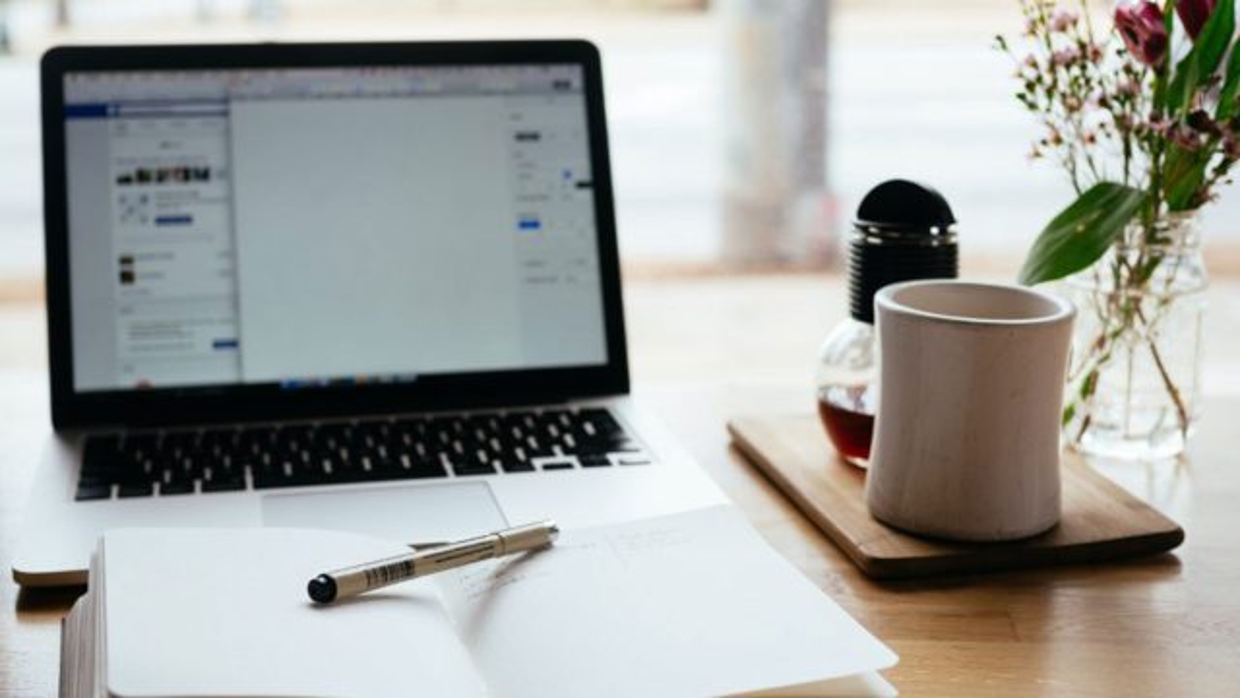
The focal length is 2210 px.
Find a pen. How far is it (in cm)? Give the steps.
Location: (429, 561)
Opposite edges: (307, 590), (558, 528)
Apparent size = √((558 − 307)² + (590 − 528)²) = 259 px
Actual size ≈ 10.6 cm
Depth = focal length × actual size / apparent size = 2210 × 10.6 / 259 = 90.4 cm
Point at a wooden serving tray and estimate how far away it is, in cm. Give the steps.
Location: (911, 555)
Opposite edges: (741, 450), (1178, 543)
Apparent size = √((1178 − 741)² + (543 − 450)²) = 447 px
Actual size ≈ 20.8 cm
Depth = focal length × actual size / apparent size = 2210 × 20.8 / 447 = 102.8 cm
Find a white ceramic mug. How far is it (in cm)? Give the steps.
Location: (969, 410)
Opposite edges: (961, 539), (975, 284)
Apparent size = √((975 − 961)² + (539 − 284)²) = 255 px
Actual size ≈ 11.4 cm
Depth = focal length × actual size / apparent size = 2210 × 11.4 / 255 = 98.8 cm
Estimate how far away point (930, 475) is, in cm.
99.0
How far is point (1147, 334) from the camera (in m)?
1.108
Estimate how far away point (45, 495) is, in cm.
104.4
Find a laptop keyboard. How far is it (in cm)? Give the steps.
Location: (351, 452)
Opposite edges: (84, 468), (630, 437)
Apparent size = √((630 − 84)² + (468 − 437)²) = 547 px
Actual size ≈ 27.4 cm
Depth = focal length × actual size / apparent size = 2210 × 27.4 / 547 = 110.7 cm
